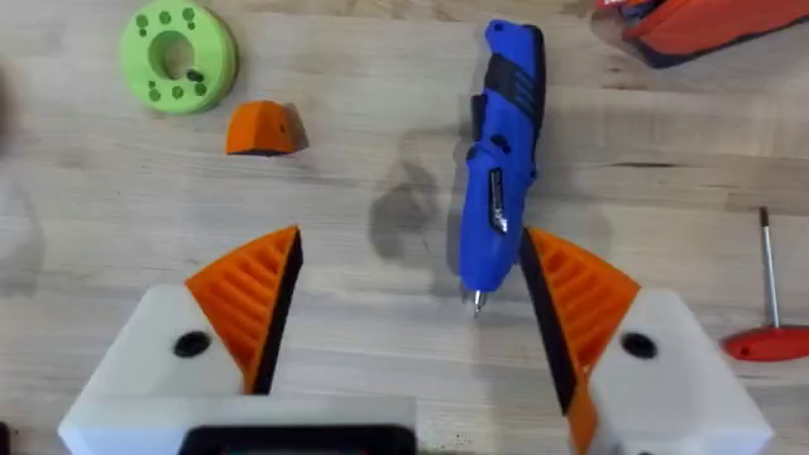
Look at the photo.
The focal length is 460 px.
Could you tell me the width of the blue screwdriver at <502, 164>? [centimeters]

5.3 cm

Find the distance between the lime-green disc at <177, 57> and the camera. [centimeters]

38.0 cm

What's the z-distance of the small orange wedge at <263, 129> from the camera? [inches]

12.5 in

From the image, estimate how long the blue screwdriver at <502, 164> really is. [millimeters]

212 mm

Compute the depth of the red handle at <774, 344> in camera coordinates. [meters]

0.371 m

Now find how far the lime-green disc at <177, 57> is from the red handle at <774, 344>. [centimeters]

53.8 cm

